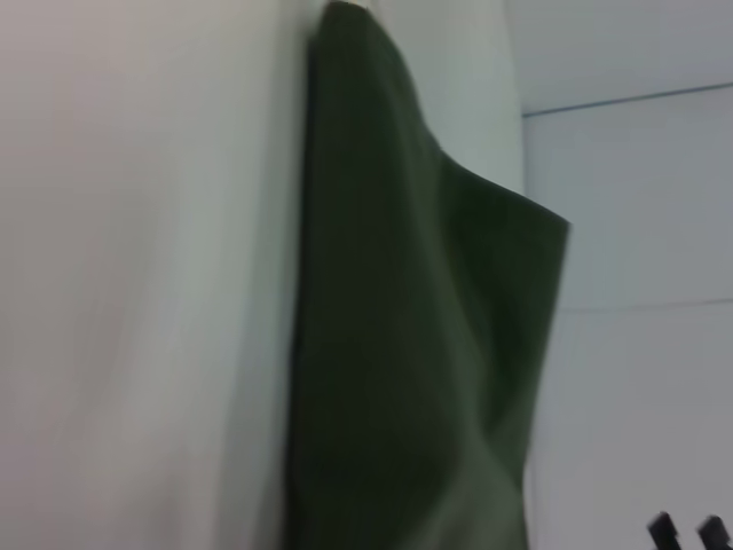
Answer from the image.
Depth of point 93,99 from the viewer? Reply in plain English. That's 156 millimetres.
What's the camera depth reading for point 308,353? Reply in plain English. Point 308,353 sits about 237 millimetres away.
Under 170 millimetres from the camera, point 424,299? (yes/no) No.
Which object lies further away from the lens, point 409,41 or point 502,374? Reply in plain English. Point 409,41 is further away.
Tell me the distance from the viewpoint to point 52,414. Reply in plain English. Somewhere near 137 millimetres.
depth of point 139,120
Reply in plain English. That's 171 millimetres.
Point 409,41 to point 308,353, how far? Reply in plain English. It's about 283 millimetres.
